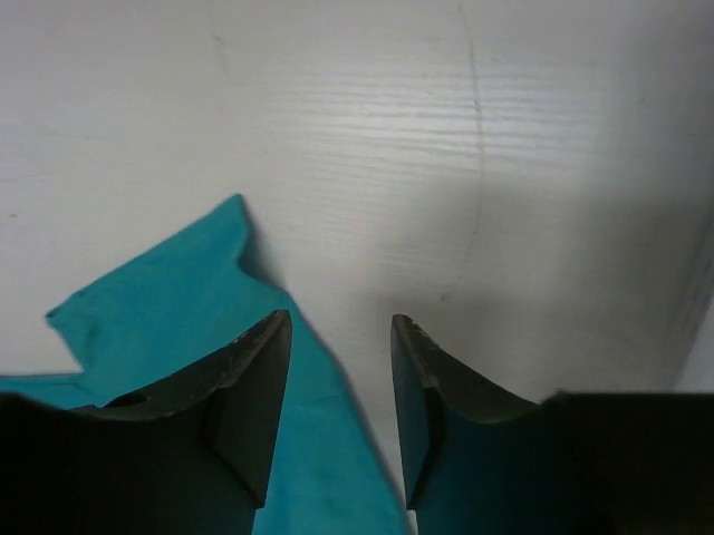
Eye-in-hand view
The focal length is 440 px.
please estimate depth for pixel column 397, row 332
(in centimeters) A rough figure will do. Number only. 12
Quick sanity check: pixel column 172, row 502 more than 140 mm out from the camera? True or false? False.
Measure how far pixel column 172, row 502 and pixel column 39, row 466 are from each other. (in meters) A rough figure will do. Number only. 0.03
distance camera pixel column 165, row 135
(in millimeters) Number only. 234
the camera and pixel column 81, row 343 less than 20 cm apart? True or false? False.
